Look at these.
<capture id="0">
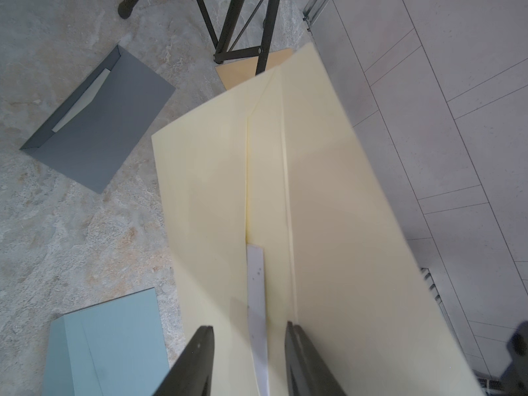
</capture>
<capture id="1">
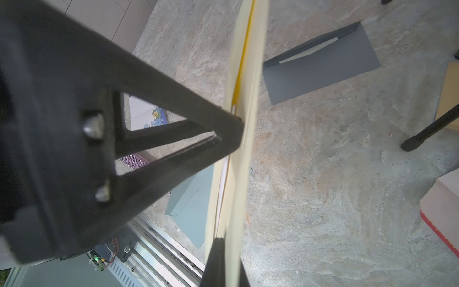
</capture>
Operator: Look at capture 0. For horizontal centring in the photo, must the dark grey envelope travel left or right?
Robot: Right.
